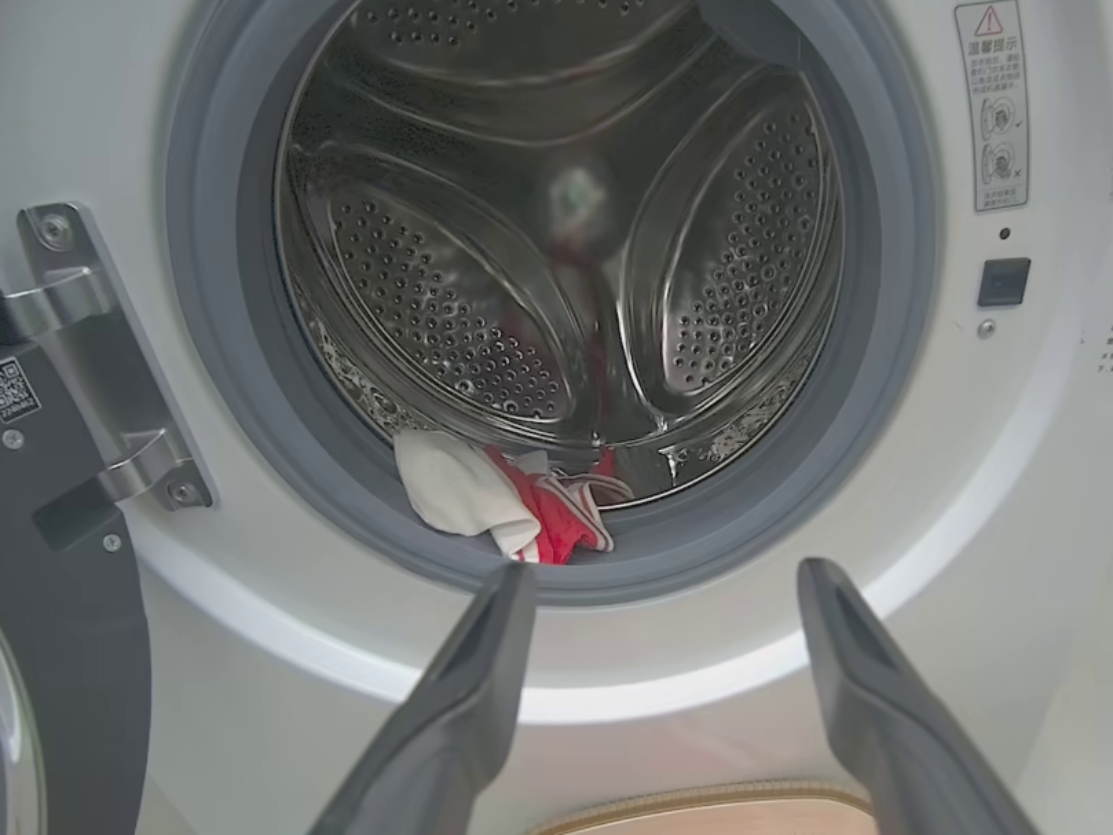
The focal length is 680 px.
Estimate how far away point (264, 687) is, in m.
0.389
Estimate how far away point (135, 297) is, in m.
0.278
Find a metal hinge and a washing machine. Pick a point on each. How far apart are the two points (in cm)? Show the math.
Metal hinge: at (69, 318), depth: about 26.0 cm
Washing machine: at (197, 304), depth: about 28.3 cm
Gap across the image: about 3.9 cm
Depth gap = 28.3 - 26.0 = 2.3 cm
Straight-line distance = sqrt(gap across the image^2 + depth gap^2) = sqrt(3.9^2 + 2.3^2) = 4.5 cm
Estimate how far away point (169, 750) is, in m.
0.417
